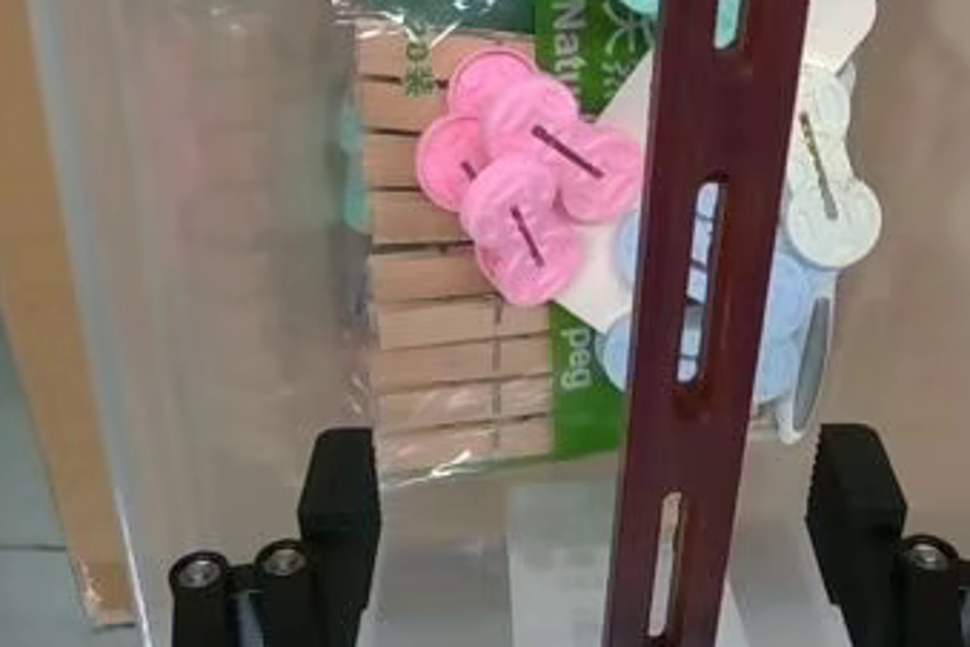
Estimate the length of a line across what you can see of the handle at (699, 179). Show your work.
Actual span ≈ 2.0 cm
Endpoints: (646, 175), (783, 187)
Span in pixels = sqrt((783 - 646)^2 + (187 - 175)^2) = 138 px
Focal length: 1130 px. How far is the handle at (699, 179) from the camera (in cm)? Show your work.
Distance = focal length * actual span / span in pixels = 1130 * 2.0 / 138 = 16.4 cm
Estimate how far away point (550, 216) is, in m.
0.28
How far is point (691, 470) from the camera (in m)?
0.17
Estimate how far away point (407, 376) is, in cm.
32.7
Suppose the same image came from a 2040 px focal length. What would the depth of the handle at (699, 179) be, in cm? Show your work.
Distance = focal length * actual span / span in pixels = 2040 * 2.0 / 138 = 29.6 cm
